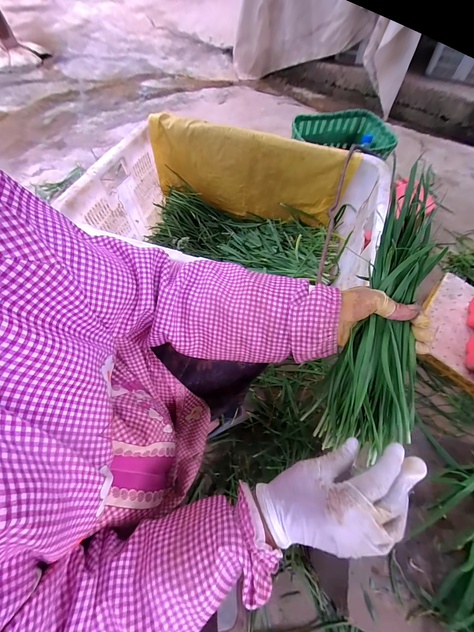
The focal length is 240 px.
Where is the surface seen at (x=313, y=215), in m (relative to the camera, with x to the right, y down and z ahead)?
(0.243, -0.319, 0.777)

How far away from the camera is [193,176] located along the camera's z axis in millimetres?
787

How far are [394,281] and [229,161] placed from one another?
0.62 metres

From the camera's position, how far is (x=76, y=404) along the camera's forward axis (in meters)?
0.22

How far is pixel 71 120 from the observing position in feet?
4.57

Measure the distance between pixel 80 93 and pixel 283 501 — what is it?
245.2cm

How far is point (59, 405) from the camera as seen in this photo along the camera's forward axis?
20.8 centimetres

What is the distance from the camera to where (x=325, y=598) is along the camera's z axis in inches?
19.17

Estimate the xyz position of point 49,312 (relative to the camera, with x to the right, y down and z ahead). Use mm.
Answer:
(-159, -3, 207)

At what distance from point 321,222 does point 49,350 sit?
78.8 centimetres

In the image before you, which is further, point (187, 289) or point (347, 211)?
point (347, 211)

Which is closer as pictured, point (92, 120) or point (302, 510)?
point (302, 510)

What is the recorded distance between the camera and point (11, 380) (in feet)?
0.58

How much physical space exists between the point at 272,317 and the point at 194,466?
31.7 cm

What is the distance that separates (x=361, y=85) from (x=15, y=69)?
228.1cm

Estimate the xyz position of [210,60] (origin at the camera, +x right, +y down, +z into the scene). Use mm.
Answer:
(-171, -1639, 1563)

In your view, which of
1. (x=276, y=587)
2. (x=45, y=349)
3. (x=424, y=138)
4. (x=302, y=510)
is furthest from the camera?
(x=424, y=138)

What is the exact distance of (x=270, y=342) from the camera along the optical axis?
302 mm

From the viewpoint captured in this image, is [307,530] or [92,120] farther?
[92,120]

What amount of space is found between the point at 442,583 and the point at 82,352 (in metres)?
0.58

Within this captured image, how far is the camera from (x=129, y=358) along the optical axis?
14.72 inches

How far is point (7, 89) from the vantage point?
1493 mm

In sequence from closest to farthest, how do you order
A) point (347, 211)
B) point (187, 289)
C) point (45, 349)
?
point (45, 349)
point (187, 289)
point (347, 211)
